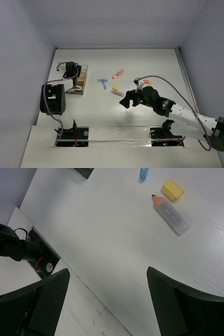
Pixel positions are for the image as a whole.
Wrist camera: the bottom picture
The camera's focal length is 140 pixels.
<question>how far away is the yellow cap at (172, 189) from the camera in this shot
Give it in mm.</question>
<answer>258 millimetres.</answer>
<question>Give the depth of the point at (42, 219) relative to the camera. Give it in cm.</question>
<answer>48.1 centimetres.</answer>
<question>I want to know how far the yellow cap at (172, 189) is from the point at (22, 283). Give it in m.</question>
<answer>0.557 metres.</answer>
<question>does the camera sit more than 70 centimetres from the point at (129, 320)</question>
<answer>No.</answer>
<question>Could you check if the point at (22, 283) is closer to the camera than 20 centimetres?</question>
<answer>No.</answer>
